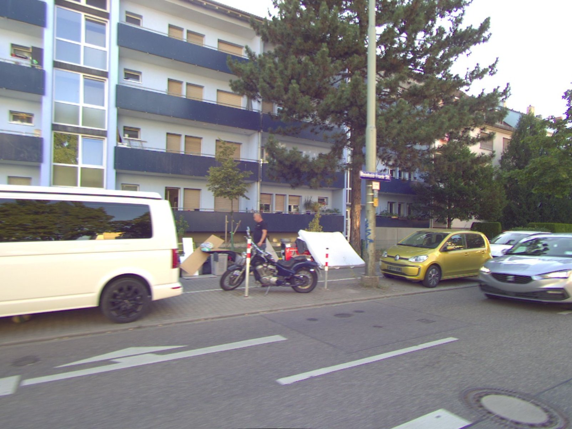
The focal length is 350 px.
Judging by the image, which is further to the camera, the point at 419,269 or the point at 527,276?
the point at 419,269

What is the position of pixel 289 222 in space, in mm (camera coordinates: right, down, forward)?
(206, 487, 21076)

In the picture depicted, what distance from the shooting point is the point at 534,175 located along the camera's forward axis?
17475mm

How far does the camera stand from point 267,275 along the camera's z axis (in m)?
7.82

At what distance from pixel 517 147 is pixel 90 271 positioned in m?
34.7

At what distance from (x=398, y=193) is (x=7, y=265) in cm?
2655

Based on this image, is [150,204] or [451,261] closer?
[150,204]

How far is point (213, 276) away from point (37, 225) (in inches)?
185

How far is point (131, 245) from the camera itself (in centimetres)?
546

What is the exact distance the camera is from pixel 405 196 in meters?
28.3

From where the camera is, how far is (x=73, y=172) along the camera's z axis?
16.1 metres

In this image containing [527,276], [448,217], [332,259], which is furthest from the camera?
[448,217]

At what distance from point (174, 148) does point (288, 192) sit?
299 inches

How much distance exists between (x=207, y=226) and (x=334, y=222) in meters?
8.63

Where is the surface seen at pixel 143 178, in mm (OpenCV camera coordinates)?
(-7225, -1748, 17697)

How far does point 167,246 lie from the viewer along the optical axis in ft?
19.1

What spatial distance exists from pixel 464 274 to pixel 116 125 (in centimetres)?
1620

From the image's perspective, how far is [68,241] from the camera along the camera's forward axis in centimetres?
499

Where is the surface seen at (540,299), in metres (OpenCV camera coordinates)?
(5.26, 1.68, 7.42)

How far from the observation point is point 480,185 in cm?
2286

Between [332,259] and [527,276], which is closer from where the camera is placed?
[527,276]

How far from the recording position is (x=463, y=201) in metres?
24.3

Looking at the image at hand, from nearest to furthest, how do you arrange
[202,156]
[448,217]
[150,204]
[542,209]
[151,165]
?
[150,204] → [151,165] → [202,156] → [448,217] → [542,209]
